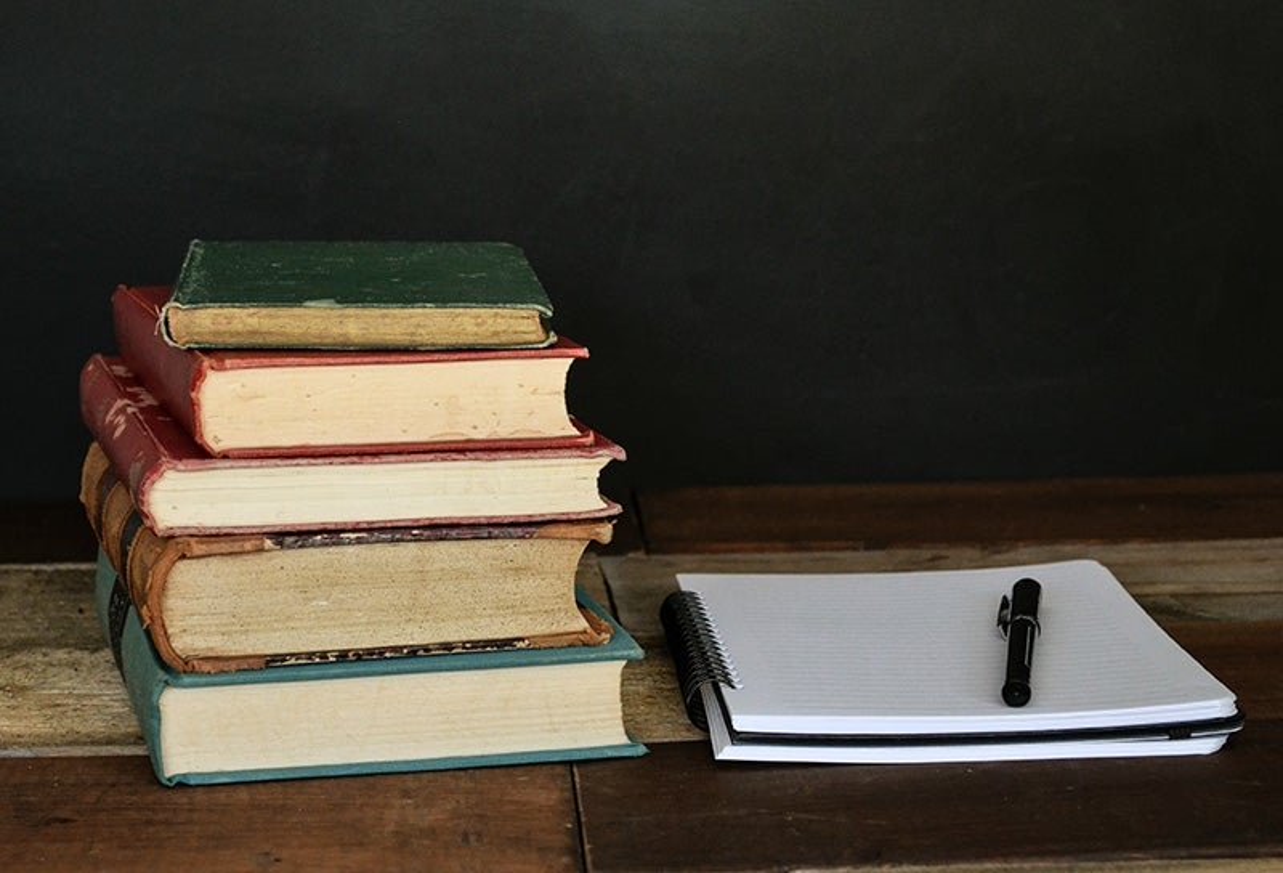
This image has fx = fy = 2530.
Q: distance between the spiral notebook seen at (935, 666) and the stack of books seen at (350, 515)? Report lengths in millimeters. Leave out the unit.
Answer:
214
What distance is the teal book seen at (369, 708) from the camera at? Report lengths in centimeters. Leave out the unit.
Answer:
81.4
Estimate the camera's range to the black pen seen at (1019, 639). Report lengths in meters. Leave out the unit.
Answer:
0.879
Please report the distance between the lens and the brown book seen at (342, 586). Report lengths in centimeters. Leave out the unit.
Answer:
80.8
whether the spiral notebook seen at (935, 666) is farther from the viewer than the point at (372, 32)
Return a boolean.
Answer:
False
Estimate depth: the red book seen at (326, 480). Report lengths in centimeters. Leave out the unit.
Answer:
79.4
